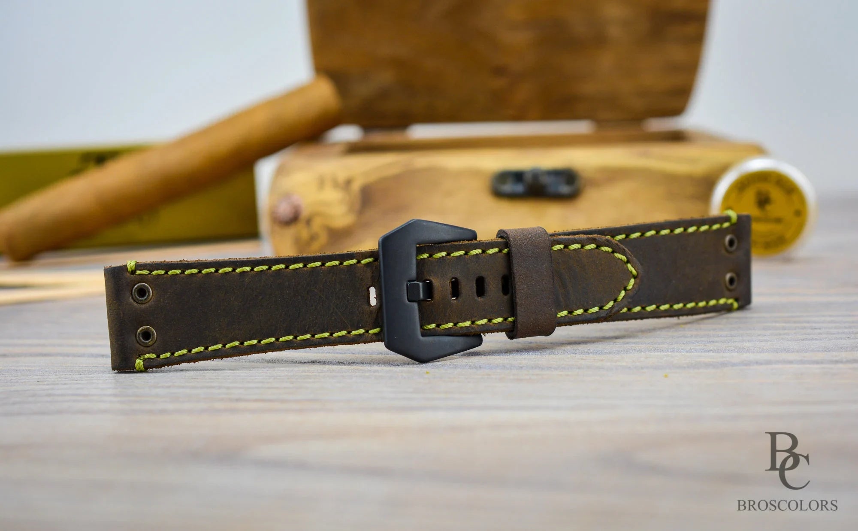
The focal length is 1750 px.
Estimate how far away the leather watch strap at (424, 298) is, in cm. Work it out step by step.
Edge pixels: (107, 298), (749, 282)
Real size ≈ 14.9 cm
Apparent size = √((749 - 107)² + (298 - 282)²) = 642 px
Distance = focal length × real size / apparent size = 1750 × 14.9 / 642 = 40.6 cm
